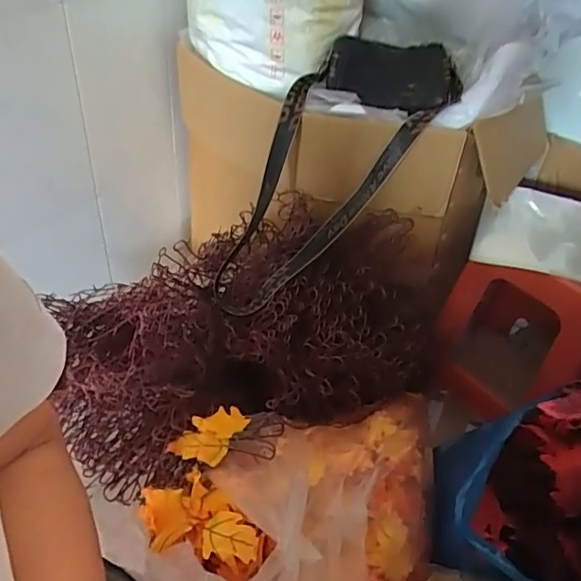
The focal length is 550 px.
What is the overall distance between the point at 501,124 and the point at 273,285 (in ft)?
1.68

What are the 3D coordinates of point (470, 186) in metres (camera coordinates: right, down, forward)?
(0.362, -0.209, 1.104)

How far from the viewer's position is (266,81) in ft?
3.38

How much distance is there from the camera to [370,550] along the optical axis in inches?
32.20

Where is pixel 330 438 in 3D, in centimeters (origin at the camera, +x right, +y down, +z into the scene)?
(7.1, 25.9, 96.2)

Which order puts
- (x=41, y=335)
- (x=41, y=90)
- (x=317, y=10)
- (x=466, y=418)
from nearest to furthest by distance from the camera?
1. (x=41, y=335)
2. (x=317, y=10)
3. (x=41, y=90)
4. (x=466, y=418)

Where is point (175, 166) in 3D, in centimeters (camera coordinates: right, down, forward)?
(-28.2, -30.6, 135.3)

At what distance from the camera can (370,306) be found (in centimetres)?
109.2

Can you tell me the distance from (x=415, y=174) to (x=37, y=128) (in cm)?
84.9

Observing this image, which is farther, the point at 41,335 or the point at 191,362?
the point at 191,362

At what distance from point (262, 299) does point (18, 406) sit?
78.4 cm

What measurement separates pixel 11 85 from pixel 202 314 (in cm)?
65.3

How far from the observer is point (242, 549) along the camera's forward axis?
0.79 meters

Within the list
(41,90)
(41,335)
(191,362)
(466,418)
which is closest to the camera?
(41,335)

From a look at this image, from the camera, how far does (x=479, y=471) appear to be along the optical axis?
0.84m

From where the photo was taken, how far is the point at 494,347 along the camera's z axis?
1506mm

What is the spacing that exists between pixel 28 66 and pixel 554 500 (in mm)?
1270

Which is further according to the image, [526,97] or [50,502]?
[526,97]

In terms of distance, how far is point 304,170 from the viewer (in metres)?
1.11

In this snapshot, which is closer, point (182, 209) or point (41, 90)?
point (41, 90)

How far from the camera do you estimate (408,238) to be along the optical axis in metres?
1.12

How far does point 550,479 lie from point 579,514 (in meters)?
0.07

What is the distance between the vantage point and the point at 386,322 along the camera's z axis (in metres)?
1.09
